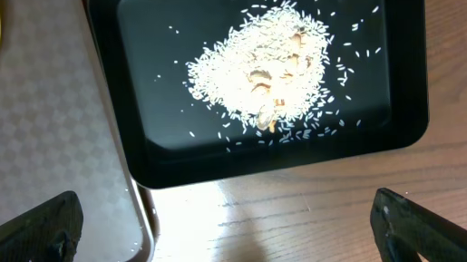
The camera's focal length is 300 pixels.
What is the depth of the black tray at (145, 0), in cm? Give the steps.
True size ≈ 28.1 cm
Edges: (108, 84), (424, 32)
Size in pixels = √((424 − 108)² + (84 − 32)²) = 320 px
Distance = focal length × true size / size in pixels = 300 × 28.1 / 320 = 26.3 cm
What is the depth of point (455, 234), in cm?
6.5
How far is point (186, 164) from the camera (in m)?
0.302
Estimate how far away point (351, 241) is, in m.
0.331
